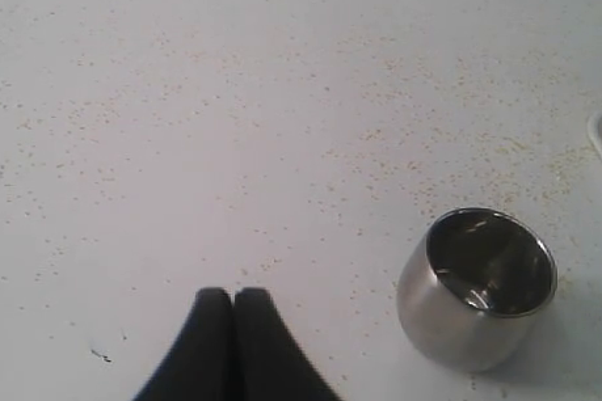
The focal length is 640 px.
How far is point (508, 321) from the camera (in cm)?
31.7
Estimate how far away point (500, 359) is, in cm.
34.9
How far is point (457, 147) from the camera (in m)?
0.49
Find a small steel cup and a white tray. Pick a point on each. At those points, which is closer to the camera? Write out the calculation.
Small steel cup: at (479, 277), depth ~ 38.8 cm
White tray: at (601, 121), depth ~ 49.9 cm
Compare the depths: 38.8 < 49.9
Closer: small steel cup
